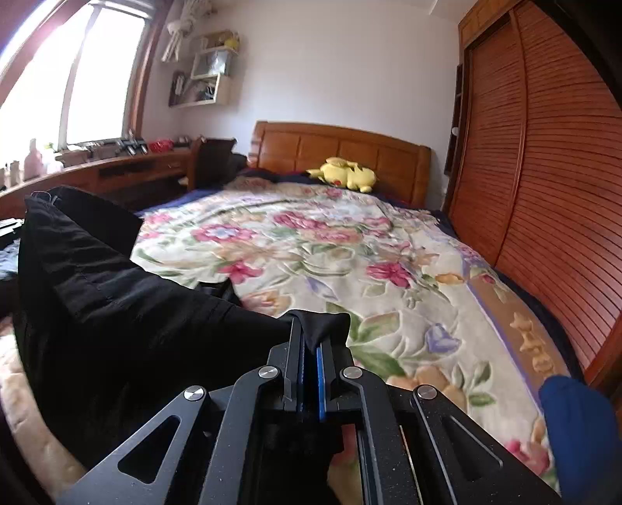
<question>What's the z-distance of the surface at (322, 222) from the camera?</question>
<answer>107.0cm</answer>
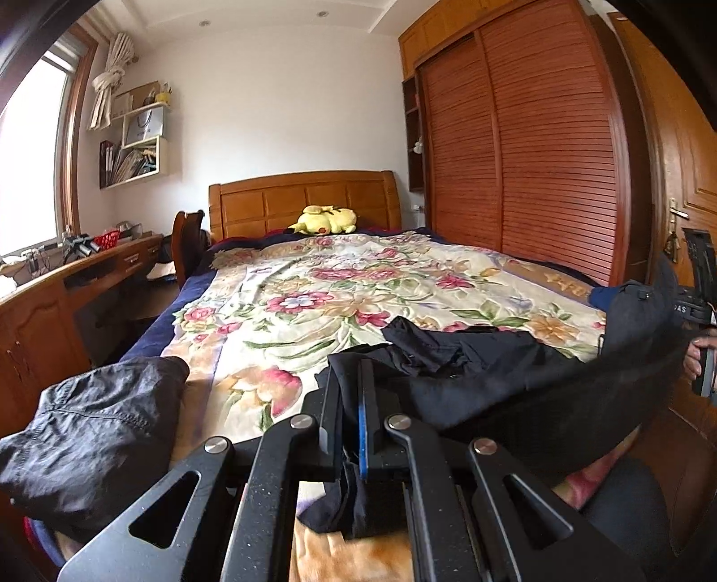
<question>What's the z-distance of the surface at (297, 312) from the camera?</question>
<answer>76.6cm</answer>
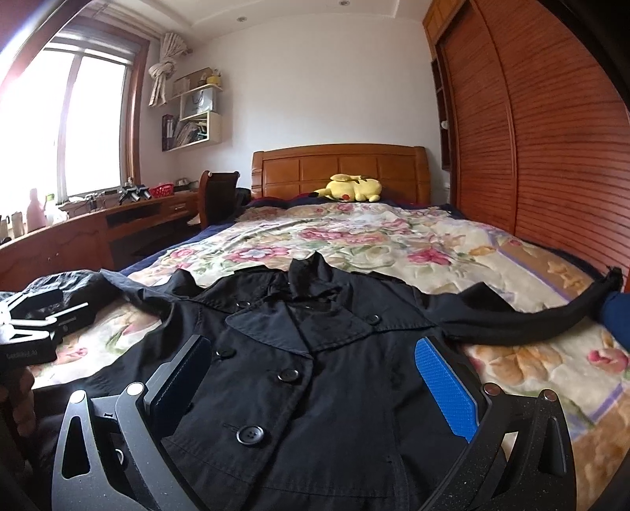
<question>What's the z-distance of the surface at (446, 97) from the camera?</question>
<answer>118.4cm</answer>
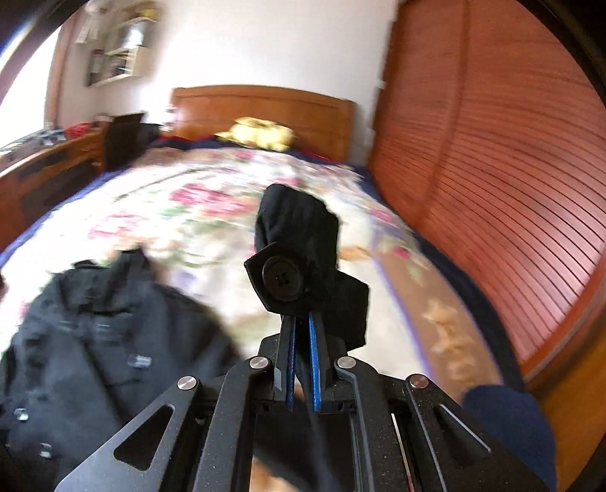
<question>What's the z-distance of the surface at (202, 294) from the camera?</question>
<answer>41.6cm</answer>
